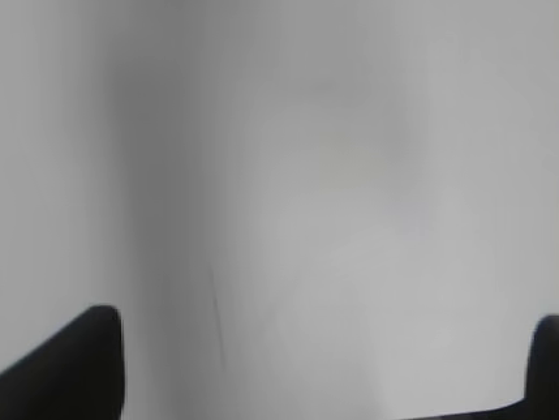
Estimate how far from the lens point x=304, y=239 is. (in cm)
I'd say 34.6 cm.
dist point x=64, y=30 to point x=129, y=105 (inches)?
2.2 in
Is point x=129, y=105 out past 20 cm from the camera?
Yes
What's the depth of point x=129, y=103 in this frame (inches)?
It's roughly 14.1 in from the lens.
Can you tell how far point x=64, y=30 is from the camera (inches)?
Approximately 14.3 in.
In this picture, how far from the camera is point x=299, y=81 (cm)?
Maybe 33.8 cm.
